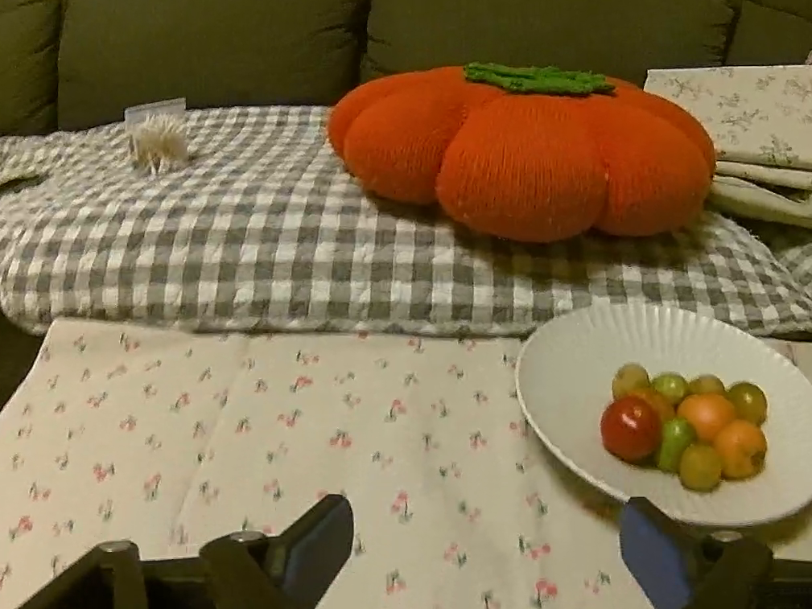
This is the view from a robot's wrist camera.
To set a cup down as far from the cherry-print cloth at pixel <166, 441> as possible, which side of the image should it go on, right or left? right
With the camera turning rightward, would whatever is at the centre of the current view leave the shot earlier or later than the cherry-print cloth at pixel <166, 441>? later
